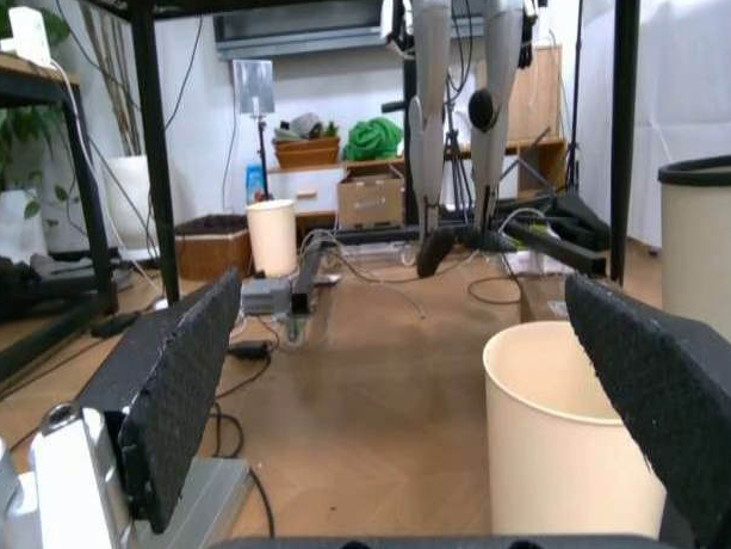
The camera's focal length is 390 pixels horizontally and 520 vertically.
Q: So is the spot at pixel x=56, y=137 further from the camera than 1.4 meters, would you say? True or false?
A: true
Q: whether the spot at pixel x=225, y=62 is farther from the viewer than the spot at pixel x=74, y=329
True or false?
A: true
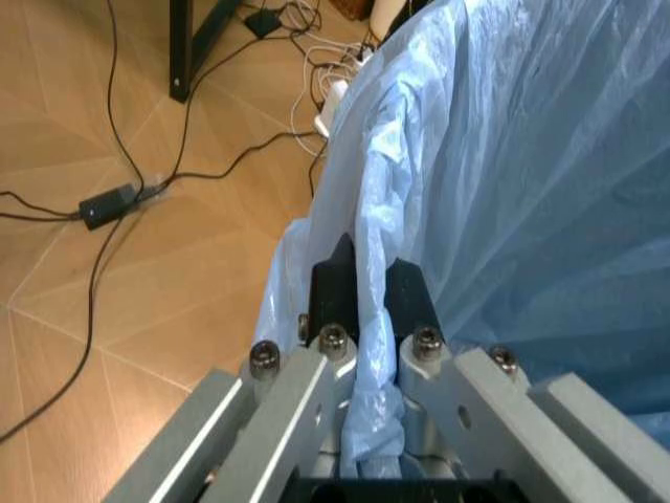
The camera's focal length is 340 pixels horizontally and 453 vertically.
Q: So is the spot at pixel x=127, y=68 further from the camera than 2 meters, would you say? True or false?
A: false
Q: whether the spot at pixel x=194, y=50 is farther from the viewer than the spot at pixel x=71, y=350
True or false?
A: true
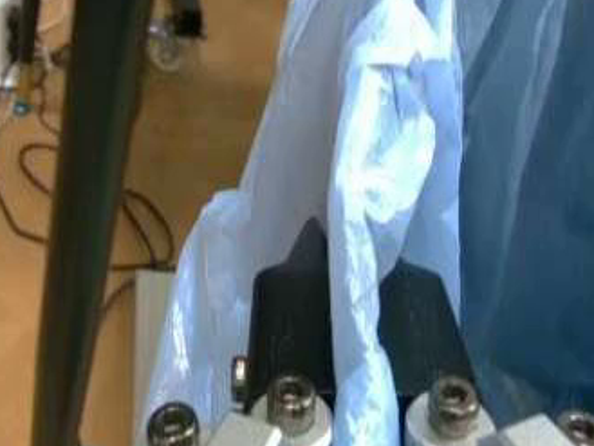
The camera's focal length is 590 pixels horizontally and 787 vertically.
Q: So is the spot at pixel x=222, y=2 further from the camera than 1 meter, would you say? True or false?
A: true
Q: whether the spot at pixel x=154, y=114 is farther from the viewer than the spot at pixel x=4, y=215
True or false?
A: true
